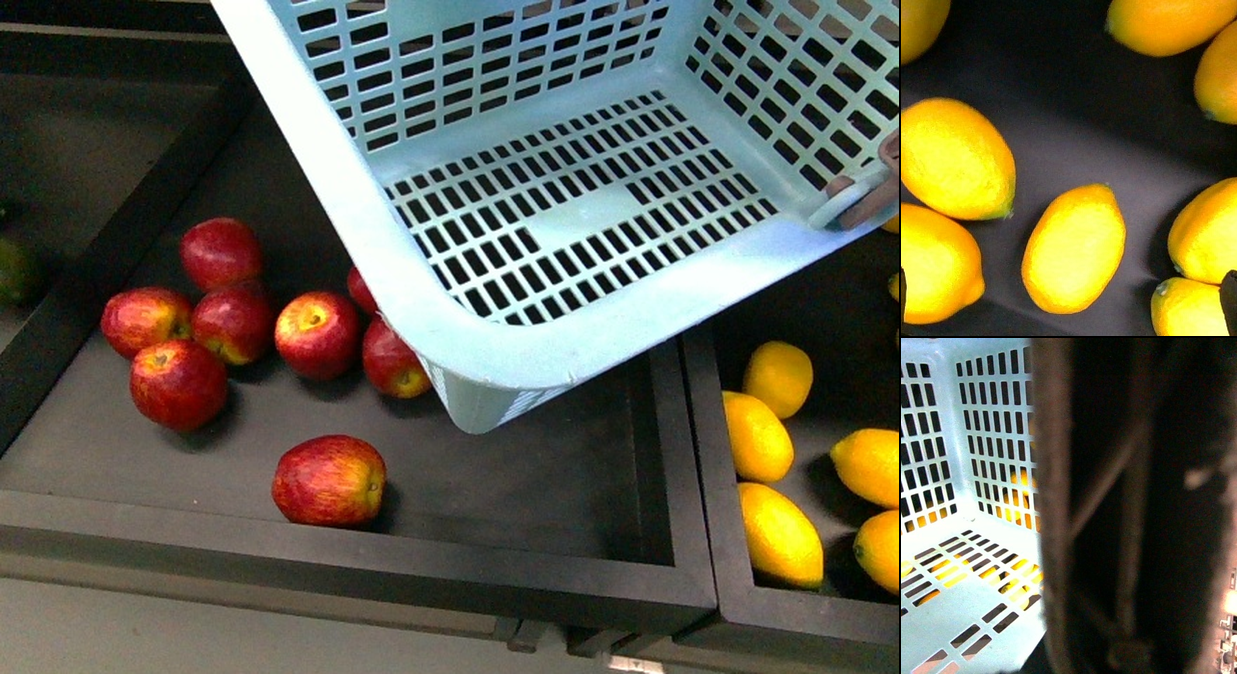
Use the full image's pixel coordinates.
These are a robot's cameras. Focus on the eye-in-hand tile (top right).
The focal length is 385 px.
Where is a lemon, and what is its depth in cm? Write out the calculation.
Position in the image: (1073, 246)
Endpoints: (1039, 307), (1112, 190)
Span in pixels = √((1112 - 1039)² + (307 - 190)²) = 138 px
True span ≈ 8.0 cm
Depth = focal length · true span / span in pixels = 385 · 8.0 / 138 = 22.3 cm
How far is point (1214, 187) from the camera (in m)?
0.24
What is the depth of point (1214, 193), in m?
0.23
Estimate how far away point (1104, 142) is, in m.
0.27
